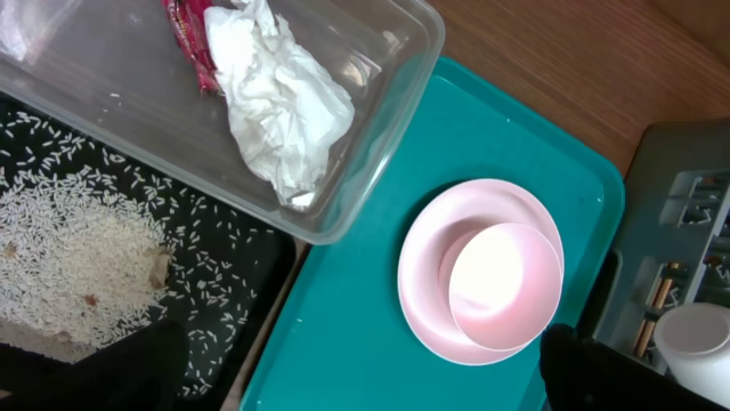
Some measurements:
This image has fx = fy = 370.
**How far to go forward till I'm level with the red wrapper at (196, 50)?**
23 centimeters

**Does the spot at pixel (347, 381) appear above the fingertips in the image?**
no

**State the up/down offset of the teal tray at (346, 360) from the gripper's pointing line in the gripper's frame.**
down 22 centimeters

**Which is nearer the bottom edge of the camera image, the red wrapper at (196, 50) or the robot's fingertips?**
the robot's fingertips

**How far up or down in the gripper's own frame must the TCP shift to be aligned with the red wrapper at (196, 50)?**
up 6 centimeters

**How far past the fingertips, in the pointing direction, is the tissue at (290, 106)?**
23 centimeters

